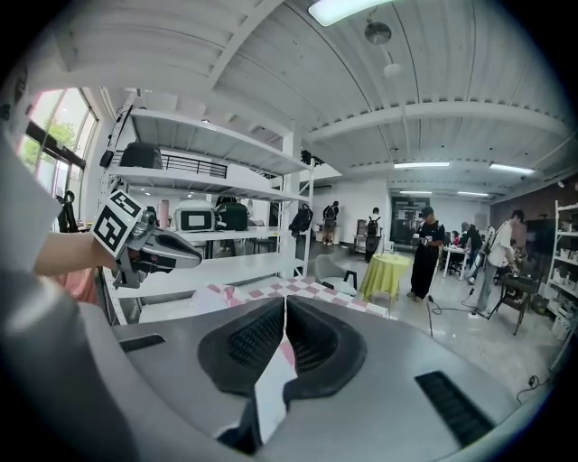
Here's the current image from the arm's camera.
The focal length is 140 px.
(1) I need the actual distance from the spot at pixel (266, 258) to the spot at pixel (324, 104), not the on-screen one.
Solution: 242 cm
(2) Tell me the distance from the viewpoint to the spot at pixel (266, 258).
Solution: 182 cm
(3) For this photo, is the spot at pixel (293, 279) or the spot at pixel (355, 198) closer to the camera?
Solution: the spot at pixel (293, 279)
